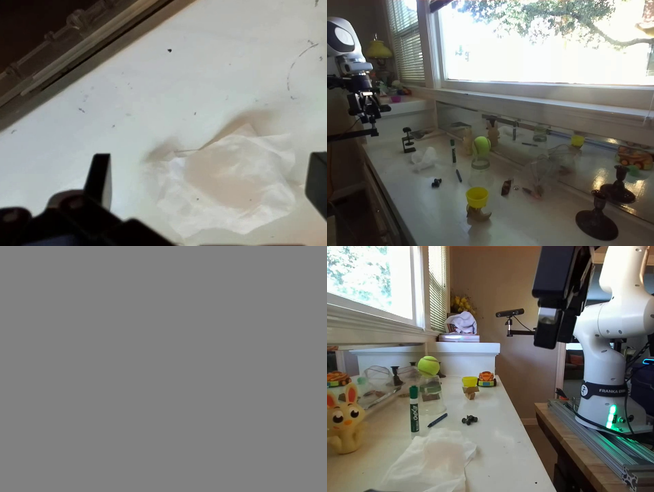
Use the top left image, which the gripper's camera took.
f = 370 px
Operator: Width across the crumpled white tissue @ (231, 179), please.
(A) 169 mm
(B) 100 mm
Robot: (B)
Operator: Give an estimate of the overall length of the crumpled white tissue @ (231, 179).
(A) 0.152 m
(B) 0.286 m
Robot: (A)
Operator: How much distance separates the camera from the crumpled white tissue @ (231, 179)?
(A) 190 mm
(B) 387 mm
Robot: (B)
